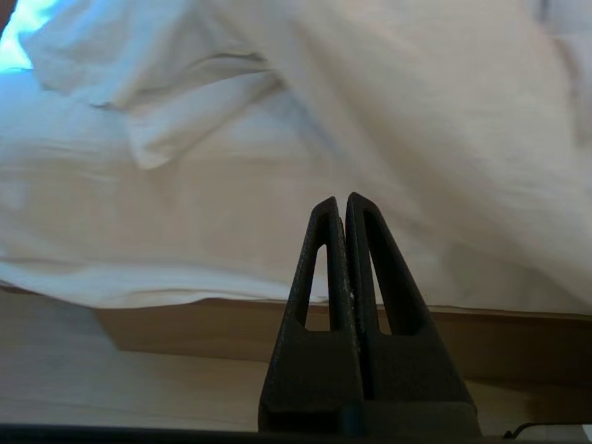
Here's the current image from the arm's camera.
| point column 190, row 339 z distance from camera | 80.1 centimeters |
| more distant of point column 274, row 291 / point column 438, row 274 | Point column 274, row 291 |
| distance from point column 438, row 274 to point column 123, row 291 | 44.8 centimeters |
